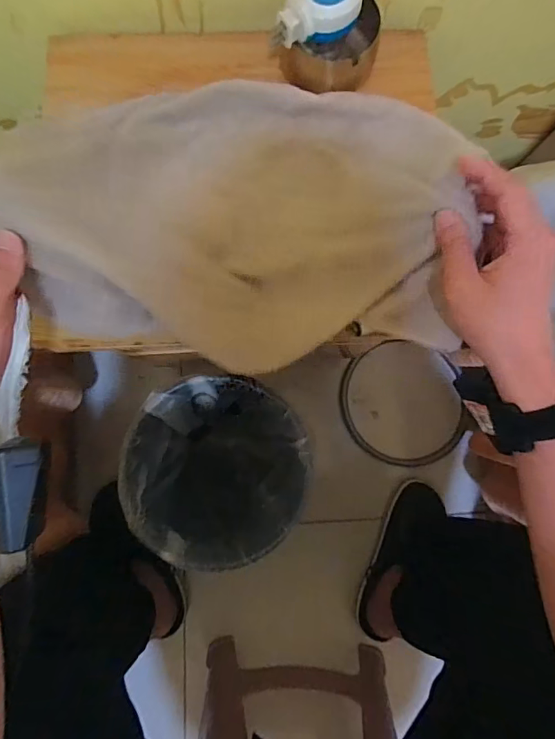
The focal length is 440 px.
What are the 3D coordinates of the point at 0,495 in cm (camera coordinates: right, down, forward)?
(-17.8, 7.9, 29.3)

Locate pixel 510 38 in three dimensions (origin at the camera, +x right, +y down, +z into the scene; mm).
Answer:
(278, -395, 496)

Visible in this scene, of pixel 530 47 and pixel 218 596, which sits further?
pixel 218 596

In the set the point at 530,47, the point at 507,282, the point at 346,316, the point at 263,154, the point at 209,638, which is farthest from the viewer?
the point at 209,638

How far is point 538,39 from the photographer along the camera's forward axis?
491 mm

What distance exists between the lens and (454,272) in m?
0.312

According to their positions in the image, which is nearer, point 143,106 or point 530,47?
point 143,106

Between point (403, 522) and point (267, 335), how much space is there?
563 millimetres

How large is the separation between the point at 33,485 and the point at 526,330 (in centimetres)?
34.2

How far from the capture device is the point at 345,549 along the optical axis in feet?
2.831

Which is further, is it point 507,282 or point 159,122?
point 159,122

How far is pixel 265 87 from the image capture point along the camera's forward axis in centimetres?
43.0

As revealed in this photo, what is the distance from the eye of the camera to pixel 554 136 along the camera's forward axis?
63.9 cm

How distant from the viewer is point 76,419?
2.771 ft

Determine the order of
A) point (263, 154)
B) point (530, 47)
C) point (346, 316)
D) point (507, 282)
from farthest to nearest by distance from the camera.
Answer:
point (530, 47) → point (263, 154) → point (346, 316) → point (507, 282)

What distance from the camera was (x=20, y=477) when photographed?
0.974 feet

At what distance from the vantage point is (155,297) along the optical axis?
0.343 m

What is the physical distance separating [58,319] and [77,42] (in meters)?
0.305

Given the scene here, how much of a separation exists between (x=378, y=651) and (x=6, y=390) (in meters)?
0.744

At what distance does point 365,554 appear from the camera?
854 millimetres

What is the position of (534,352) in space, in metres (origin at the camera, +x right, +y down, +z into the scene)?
(0.169, -0.012, 0.293)

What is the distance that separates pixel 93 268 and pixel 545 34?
57.1 cm

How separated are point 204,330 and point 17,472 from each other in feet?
0.549
